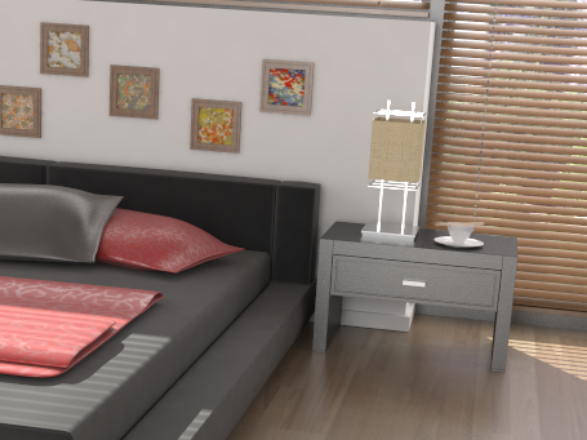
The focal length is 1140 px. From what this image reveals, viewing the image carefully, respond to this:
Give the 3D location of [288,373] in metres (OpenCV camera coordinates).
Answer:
(-0.02, 0.53, 3.90)

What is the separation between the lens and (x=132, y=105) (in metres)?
4.61

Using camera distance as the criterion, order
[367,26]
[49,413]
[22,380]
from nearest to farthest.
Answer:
1. [49,413]
2. [22,380]
3. [367,26]

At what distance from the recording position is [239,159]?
457 cm

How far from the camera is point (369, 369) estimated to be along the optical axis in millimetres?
4000

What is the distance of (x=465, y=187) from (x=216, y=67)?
112 centimetres

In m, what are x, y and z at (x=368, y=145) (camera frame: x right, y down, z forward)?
(0.29, -0.29, 4.47)

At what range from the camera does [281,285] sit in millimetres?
4375

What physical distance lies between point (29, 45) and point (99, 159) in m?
0.53

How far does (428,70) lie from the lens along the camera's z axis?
4518mm

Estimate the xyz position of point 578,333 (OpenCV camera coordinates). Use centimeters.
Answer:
(117, 47, 468)

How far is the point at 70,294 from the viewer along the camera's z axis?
11.1 ft

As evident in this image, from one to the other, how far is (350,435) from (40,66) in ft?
7.10

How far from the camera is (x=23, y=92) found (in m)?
4.68

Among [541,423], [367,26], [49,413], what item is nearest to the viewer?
[49,413]

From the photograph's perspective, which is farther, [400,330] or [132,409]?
[400,330]

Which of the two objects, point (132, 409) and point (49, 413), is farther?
point (132, 409)

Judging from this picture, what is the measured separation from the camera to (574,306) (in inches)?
185

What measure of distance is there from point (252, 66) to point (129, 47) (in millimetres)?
500

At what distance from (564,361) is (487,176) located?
0.87m

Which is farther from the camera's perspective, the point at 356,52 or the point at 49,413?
the point at 356,52

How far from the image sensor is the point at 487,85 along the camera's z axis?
4617mm

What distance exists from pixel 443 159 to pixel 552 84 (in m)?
0.52
